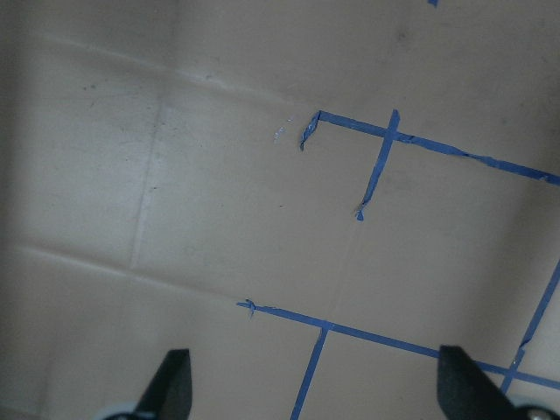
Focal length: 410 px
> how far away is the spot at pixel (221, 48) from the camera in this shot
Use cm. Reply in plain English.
Looks like 43 centimetres.
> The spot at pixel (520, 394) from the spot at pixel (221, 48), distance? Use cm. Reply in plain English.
Straight line: 55 centimetres.
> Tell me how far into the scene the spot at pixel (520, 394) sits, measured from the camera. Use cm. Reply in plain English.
Around 51 centimetres.
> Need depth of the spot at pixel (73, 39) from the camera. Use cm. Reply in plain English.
Depth: 44 centimetres.
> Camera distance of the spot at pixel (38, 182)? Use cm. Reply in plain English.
Looks like 48 centimetres.
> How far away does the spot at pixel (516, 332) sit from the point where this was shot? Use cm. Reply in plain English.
About 49 centimetres.
